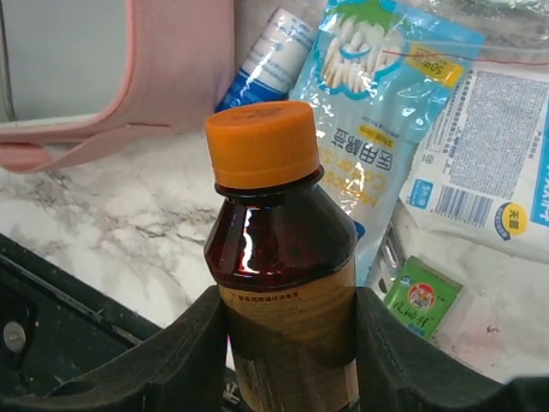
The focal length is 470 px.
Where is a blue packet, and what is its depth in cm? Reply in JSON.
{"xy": [387, 63], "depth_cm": 26.1}
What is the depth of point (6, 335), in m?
0.441
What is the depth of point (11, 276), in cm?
44.2
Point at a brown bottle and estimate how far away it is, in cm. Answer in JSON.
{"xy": [282, 241], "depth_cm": 11.9}
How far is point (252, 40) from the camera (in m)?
0.323
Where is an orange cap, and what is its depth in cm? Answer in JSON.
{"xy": [264, 147], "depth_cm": 11.3}
